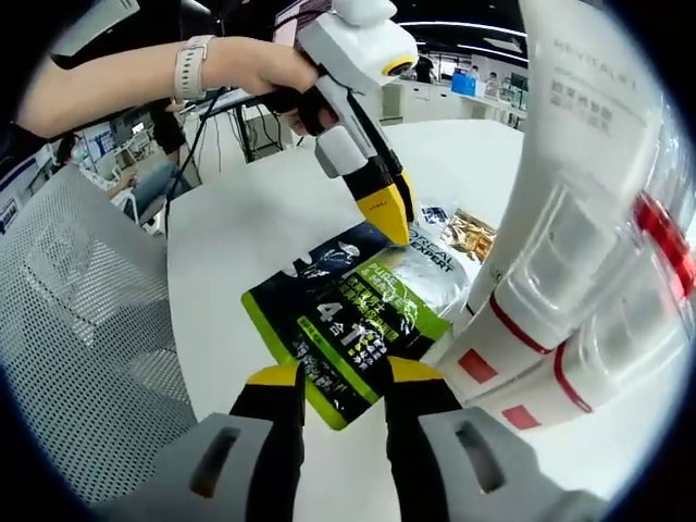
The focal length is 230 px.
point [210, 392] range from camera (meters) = 0.106
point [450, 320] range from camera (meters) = 0.133
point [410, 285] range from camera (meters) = 0.153
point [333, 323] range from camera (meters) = 0.137
